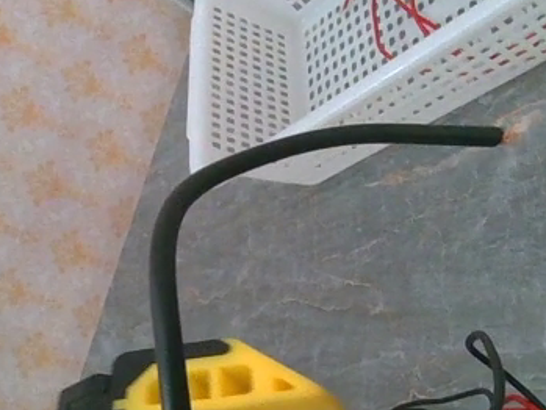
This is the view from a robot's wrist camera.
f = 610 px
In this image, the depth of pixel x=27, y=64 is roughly twenty-nine inches.
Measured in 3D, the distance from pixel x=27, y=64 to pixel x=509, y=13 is twenty-three inches.
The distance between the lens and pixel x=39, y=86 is twenty-nine inches.
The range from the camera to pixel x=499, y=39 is fifteen inches.
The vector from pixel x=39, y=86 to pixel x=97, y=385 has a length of twenty-five inches.
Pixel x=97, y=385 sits seven inches from the camera.
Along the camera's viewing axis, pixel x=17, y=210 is twenty-nine inches out.
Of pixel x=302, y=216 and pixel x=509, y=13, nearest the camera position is pixel x=509, y=13.
